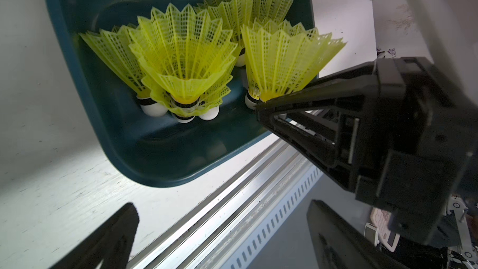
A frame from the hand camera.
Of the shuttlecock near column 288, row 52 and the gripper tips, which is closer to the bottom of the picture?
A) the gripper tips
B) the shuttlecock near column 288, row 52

A) the gripper tips

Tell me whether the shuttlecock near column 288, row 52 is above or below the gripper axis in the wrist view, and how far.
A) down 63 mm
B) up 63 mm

B) up 63 mm

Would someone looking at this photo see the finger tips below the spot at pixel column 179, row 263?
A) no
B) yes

A) no

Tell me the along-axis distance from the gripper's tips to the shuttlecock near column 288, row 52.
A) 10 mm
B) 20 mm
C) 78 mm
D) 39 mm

C) 78 mm

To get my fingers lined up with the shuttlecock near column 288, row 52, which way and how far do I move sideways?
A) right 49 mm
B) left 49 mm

A) right 49 mm

